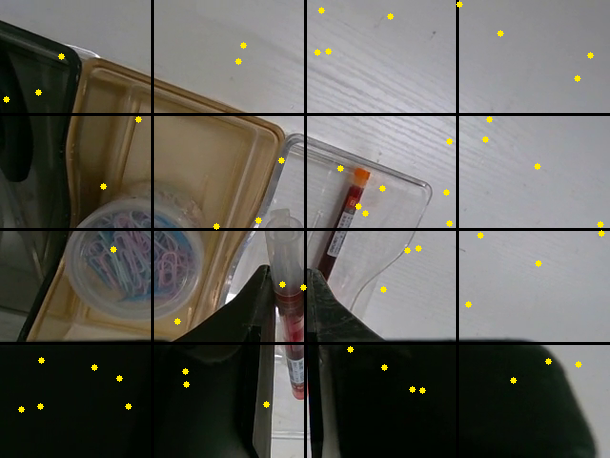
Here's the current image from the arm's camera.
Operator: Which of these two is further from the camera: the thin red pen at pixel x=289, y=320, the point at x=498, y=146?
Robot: the point at x=498, y=146
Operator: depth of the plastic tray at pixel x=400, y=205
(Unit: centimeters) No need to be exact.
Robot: 25 cm
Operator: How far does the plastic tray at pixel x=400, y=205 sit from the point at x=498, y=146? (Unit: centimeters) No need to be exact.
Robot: 8 cm
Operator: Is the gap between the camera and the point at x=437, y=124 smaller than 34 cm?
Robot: yep
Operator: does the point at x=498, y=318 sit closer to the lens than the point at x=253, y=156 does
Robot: nope
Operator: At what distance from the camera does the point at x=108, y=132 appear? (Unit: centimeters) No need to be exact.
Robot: 20 cm
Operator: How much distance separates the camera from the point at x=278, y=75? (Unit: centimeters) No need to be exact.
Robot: 21 cm
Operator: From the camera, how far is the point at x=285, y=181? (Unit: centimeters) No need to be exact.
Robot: 23 cm
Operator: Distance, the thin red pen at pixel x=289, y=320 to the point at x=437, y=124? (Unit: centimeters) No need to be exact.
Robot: 17 cm
